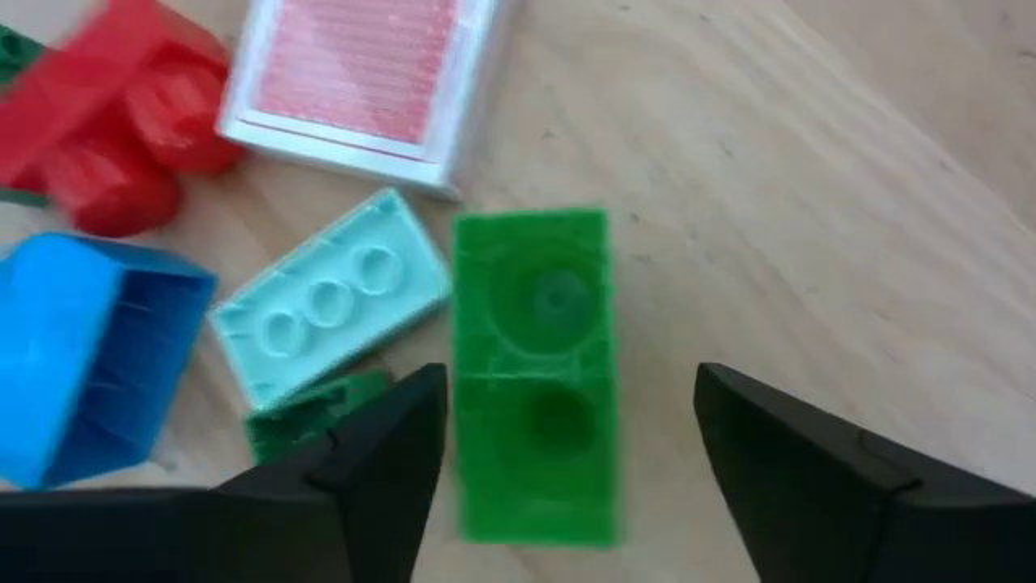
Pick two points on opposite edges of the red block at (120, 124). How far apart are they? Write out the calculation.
Physical size ≈ 6.4 cm
Edge pixels: (43, 193), (217, 40)
Apparent size = √((217 − 43)² + (193 − 40)²) = 232 px
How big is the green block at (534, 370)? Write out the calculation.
Physical size ≈ 6.3 cm
Edge pixels: (530, 212), (540, 542)
Apparent size = √((540 − 530)² + (542 − 212)²) = 330 px
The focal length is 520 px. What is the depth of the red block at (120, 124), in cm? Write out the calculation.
Distance = focal length × physical size / apparent size = 520 × 6.4 / 232 = 14.3 cm
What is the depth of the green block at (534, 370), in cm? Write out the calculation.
Distance = focal length × physical size / apparent size = 520 × 6.3 / 330 = 9.9 cm
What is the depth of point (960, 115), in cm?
11.8
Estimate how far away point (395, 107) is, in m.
0.129
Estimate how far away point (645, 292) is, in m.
0.131
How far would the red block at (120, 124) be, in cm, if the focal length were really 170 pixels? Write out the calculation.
Distance = focal length × physical size / apparent size = 170 × 6.4 / 232 = 4.7 cm
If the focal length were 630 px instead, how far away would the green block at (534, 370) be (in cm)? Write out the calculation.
Distance = focal length × physical size / apparent size = 630 × 6.3 / 330 = 12.0 cm
